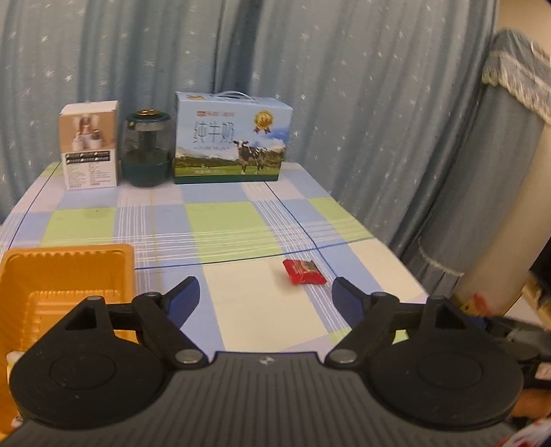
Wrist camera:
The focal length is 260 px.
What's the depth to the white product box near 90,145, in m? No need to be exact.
approximately 0.45 m

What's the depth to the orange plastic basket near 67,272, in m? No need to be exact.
approximately 0.28 m

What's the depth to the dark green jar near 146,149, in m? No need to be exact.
approximately 0.50 m

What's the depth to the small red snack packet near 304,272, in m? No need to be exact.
approximately 0.40 m

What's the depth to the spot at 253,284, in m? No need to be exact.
approximately 0.40 m

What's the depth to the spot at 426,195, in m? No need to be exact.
approximately 1.30 m

